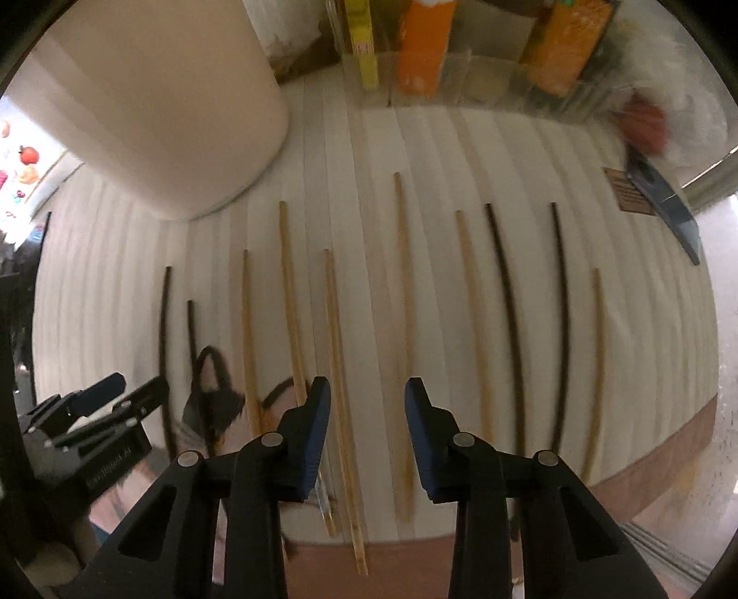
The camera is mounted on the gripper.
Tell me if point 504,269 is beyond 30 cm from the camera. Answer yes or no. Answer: no
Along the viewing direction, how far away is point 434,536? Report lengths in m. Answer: Approximately 0.144 m.
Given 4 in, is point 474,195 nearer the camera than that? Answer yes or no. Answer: no
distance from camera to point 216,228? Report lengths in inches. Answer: Roughly 7.0 in.
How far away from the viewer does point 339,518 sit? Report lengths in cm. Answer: 14.9 cm.
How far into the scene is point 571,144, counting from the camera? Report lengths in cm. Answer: 17.4 cm.
